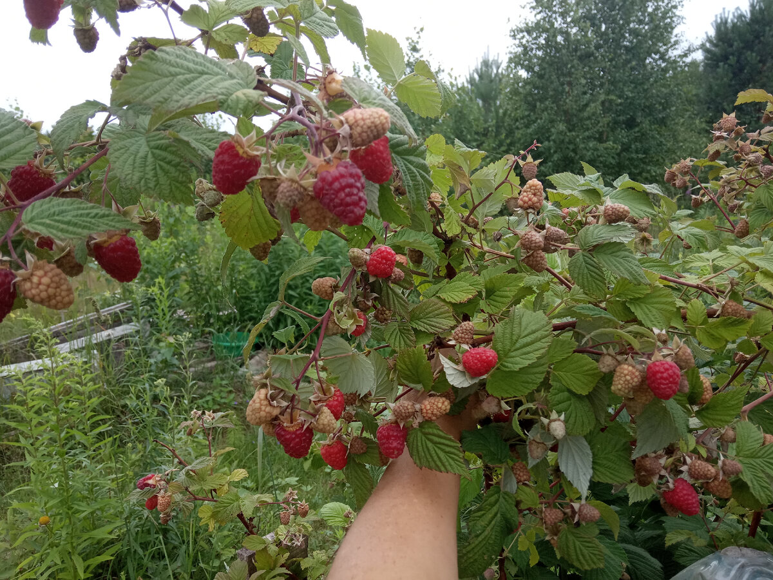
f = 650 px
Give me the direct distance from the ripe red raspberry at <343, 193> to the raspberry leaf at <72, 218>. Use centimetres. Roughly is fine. 12 centimetres or so.
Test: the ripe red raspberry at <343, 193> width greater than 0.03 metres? no
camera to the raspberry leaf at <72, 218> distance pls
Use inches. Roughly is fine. I'd estimate 11 inches.
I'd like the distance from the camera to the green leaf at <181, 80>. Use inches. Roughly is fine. 10 inches from the camera.
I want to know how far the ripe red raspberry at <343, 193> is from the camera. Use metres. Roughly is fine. The camera is 0.25 metres from the ripe red raspberry at <343, 193>.
